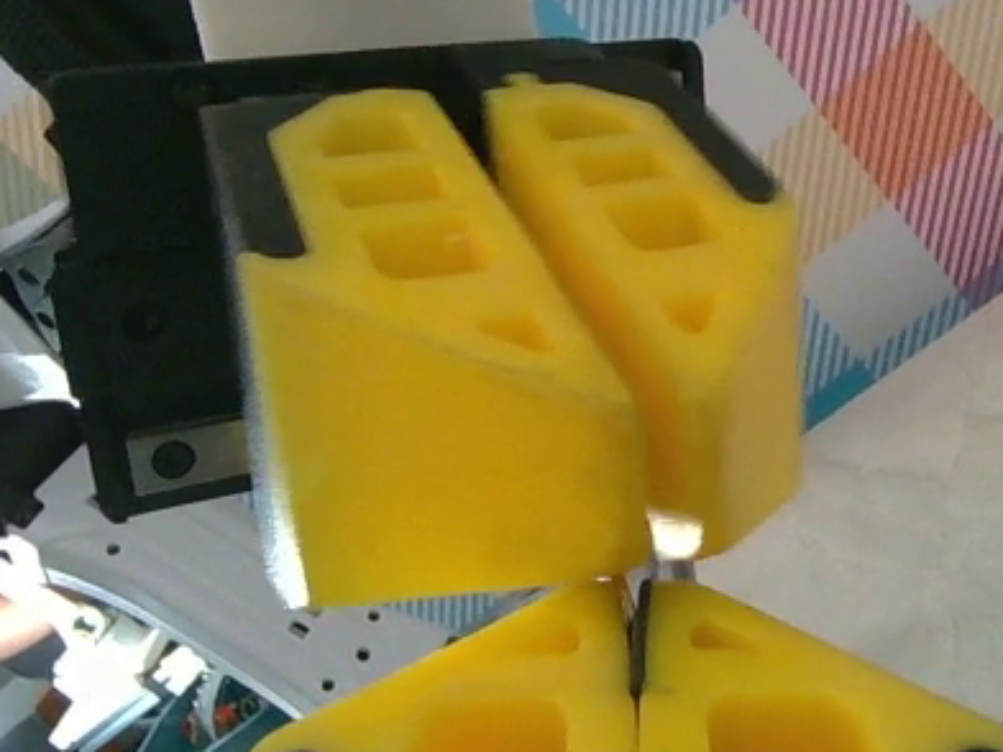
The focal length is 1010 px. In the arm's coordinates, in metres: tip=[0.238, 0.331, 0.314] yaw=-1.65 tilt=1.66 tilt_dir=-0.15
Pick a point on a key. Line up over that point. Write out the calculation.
Key: at (676, 533)
Where the gripper would land: (636, 640)
Error right in the picture: about 0.014 m
Error up in the picture: about -0.007 m (measured parallel to the ground, though from here the point appears above the landing spot)
Picture right, in the arm's axes = (cos(yaw), sin(yaw)) = (cos(-1.65), sin(-1.65)) = (-0.079, -0.997)
Picture up, in the arm's axes = (-sin(yaw), cos(yaw)) = (0.997, -0.079)
Move = error right * picture right + error up * picture up = 0.014 * (-0.079, -0.997) + (-0.007) * (0.997, -0.079) = (-0.008, -0.013) m
Target = tip + move = (0.238, 0.331) + (-0.008, -0.013) = (0.230, 0.318) m
Length of the move = sqrt((-0.008)^2 + (-0.013)^2) = 0.015 m
Already lined up (within 0.02 m)? 0.015 < 0.02, so yes
